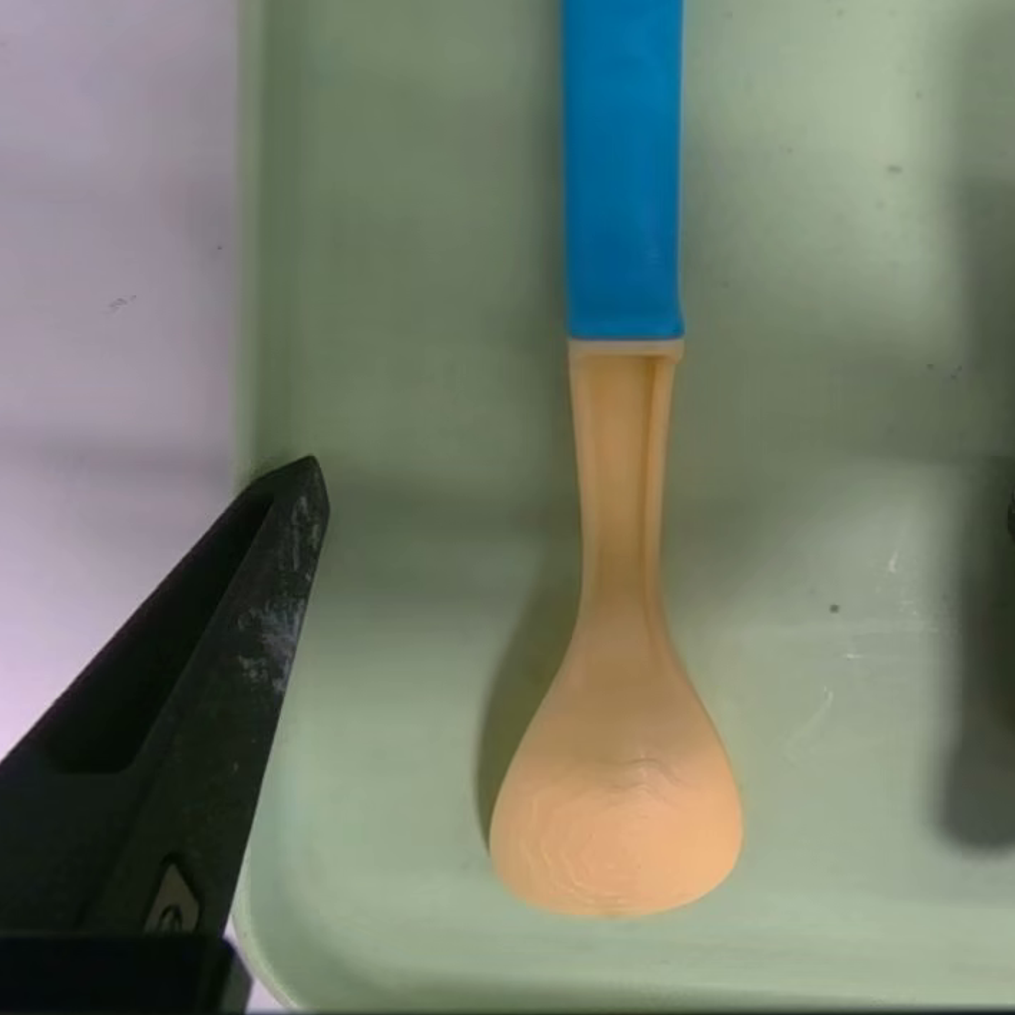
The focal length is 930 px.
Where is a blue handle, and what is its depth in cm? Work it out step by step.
Location: (635, 217)
Edge pixels: (565, 168), (679, 168)
Apparent size = 679 - 565 = 114 px
Physical size ≈ 1.4 cm
Depth = focal length · physical size / apparent size = 930 · 1.4 / 114 = 11.4 cm
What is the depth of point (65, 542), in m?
0.139
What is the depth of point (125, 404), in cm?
13.3
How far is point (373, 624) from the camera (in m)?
0.143
